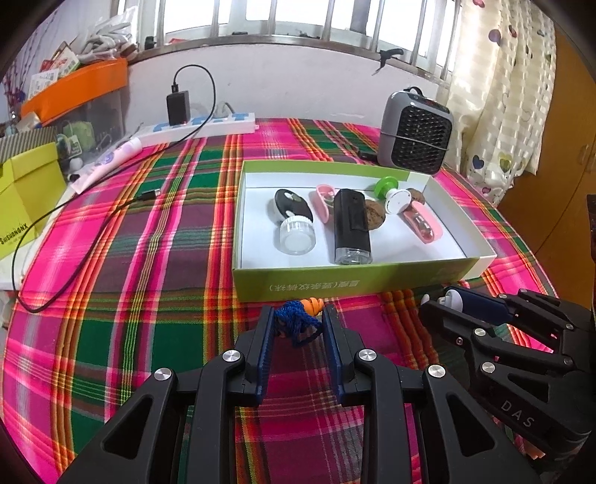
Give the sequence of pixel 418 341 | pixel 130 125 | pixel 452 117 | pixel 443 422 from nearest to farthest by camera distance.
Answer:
pixel 443 422
pixel 418 341
pixel 452 117
pixel 130 125

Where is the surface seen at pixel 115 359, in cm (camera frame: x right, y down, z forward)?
(-12.5, 7.2, 10.7)

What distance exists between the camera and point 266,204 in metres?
0.226

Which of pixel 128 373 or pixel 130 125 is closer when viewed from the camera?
pixel 128 373

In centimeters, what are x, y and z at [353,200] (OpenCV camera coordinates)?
(4.6, -4.4, 18.6)

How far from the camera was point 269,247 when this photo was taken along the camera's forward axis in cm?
18.6

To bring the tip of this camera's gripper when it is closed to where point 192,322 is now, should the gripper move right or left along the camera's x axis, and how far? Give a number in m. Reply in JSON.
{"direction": "left", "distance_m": 0.070}

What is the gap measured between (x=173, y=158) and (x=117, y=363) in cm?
30.4

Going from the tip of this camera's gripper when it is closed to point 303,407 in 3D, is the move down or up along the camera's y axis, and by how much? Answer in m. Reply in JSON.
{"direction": "down", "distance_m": 0.053}

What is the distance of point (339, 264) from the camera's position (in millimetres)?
177

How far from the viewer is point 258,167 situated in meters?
0.226

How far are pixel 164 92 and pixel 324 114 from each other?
430mm

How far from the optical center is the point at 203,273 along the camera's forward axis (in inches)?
6.44

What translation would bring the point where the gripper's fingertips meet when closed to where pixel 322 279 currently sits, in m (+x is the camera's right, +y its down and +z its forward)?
(0.015, -0.018, 0.010)

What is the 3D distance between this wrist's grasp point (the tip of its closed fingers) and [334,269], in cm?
3.3

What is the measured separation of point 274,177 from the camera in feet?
0.782

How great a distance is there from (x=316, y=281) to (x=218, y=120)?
1.230 ft

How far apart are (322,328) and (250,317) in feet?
0.183

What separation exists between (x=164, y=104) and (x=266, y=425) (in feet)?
2.142

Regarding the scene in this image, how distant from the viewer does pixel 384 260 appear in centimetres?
19.1

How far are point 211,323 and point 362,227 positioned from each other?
0.132 metres

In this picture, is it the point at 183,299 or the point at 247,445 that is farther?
the point at 183,299

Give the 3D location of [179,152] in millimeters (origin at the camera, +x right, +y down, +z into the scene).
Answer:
(-193, -165, 312)

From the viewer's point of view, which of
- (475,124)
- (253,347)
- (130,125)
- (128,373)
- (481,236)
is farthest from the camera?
(475,124)

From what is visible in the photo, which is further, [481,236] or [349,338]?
[481,236]

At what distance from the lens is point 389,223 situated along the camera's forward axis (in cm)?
22.8

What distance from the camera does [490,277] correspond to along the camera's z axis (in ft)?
0.633
